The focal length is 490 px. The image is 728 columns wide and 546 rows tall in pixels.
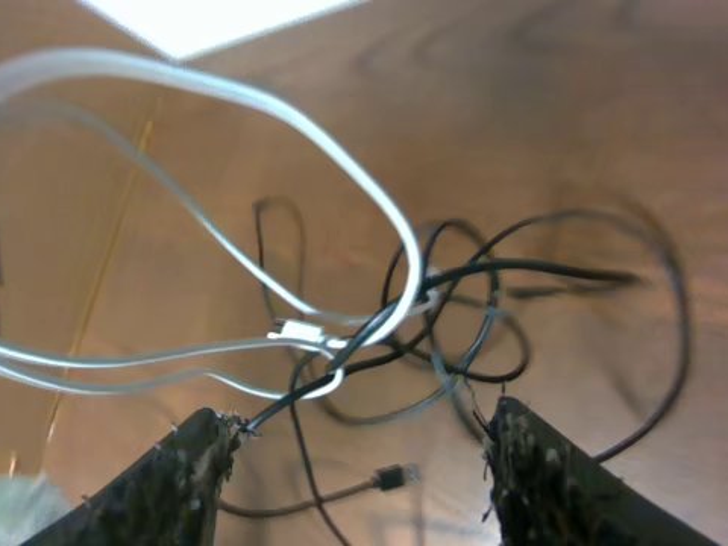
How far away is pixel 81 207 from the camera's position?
853 mm

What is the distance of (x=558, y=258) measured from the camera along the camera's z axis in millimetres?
387

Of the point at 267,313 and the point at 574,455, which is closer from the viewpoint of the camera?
the point at 574,455

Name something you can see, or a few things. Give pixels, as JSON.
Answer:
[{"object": "white cable", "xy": [320, 128]}, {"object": "black cable", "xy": [531, 273]}]

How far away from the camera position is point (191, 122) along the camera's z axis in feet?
2.689

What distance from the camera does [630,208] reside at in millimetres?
365

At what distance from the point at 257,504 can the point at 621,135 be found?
48.6cm

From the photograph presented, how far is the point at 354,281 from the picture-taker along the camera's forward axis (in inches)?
20.06

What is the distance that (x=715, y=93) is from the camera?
0.350 meters

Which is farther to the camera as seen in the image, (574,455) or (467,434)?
(467,434)

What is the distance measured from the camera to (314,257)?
554mm

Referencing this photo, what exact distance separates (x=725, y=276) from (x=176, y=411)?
1.986ft

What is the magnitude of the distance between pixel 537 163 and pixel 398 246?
0.147 metres

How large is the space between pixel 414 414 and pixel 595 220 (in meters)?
0.215

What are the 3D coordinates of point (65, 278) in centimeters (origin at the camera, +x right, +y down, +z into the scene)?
(-53.2, 1.0, 85.2)

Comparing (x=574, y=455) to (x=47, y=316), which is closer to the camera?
(x=574, y=455)

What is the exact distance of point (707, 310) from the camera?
322 millimetres

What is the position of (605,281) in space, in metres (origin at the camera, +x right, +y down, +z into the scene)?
(0.175, 0.006, 0.363)
